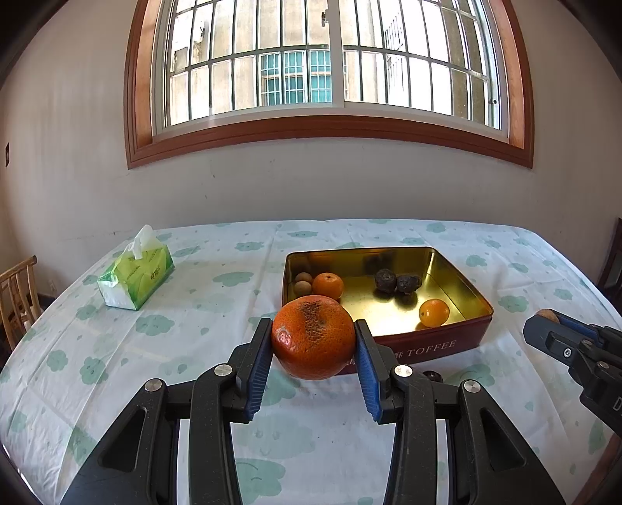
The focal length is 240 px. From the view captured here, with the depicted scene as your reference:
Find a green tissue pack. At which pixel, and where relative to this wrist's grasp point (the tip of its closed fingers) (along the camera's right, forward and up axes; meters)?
(136, 276), offset (-0.282, 0.177, 0.013)

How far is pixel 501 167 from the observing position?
2.026ft

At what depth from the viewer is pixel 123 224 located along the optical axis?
2.503 feet

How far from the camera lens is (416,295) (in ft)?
1.092

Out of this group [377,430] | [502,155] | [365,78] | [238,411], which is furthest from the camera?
[365,78]

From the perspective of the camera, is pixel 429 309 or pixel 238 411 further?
pixel 429 309

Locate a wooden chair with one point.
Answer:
(17, 295)

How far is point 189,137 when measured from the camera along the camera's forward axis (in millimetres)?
617

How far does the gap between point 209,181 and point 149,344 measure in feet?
1.948

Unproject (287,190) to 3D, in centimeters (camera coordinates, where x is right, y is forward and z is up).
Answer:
(-7.8, 70.7, 22.4)

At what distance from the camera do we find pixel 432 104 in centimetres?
72.8

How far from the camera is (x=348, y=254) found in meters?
0.360

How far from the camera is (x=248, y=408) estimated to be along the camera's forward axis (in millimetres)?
67

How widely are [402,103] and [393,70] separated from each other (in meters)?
0.153

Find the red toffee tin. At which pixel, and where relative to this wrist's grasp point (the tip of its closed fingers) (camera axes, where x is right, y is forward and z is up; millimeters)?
(431, 347), offset (123, 85, -53)

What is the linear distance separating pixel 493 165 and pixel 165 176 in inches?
45.86

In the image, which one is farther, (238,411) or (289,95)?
(289,95)

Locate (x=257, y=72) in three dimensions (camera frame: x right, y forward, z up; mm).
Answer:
(-217, 700, 750)

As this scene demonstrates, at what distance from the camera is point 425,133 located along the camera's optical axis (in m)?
0.596

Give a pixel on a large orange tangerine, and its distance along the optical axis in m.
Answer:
(313, 337), 0.100 m

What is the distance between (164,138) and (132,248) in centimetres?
65.9
